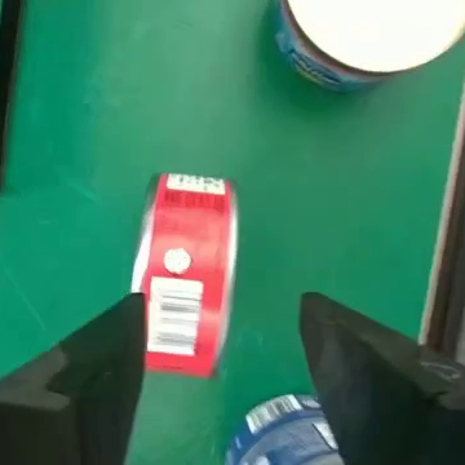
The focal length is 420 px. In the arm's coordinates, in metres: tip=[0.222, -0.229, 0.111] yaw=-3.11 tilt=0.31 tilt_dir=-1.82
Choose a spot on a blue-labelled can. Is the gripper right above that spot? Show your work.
Blue-labelled can: at (287, 433)
Where the gripper would land: (210, 289)
Gap right in the picture ≈ 0.044 m
Gap up in the picture ≈ -0.077 m
Picture right, in the arm's axes = (cos(yaw), sin(yaw)) = (cos(-3.11), sin(-3.11)) = (-1.000, -0.032)
Picture up, in the arm's axes = (-sin(yaw), cos(yaw)) = (0.032, -1.000)
Move = gap right * picture right + gap up * picture up = 0.044 * (-1.000, -0.032) + (-0.077) * (0.032, -1.000) = (-0.046, 0.076) m
Goal = tip + move = (0.222, -0.229) + (-0.046, 0.076) = (0.176, -0.153) m
Distance to move = sqrt((-0.046)^2 + 0.076^2) = 0.089 m
Lined up (within 0.02 m)? 0.089 >= 0.02, so no
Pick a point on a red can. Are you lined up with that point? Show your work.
Red can: at (186, 274)
Where the gripper would land: (210, 289)
Gap right in the picture ≈ -0.008 m
Gap up in the picture ≈ 0.005 m
Picture right, in the arm's axes = (cos(yaw), sin(yaw)) = (cos(-3.11), sin(-3.11)) = (-1.000, -0.032)
Picture up, in the arm's axes = (-sin(yaw), cos(yaw)) = (0.032, -1.000)
Move = gap right * picture right + gap up * picture up = -0.008 * (-1.000, -0.032) + 0.005 * (0.032, -1.000) = (0.008, -0.005) m
Goal = tip + move = (0.222, -0.229) + (0.008, -0.005) = (0.230, -0.234) m
Distance to move = sqrt(0.008^2 + (-0.005)^2) = 0.009 m
Lined up (within 0.02 m)? 0.009 < 0.02, so yes
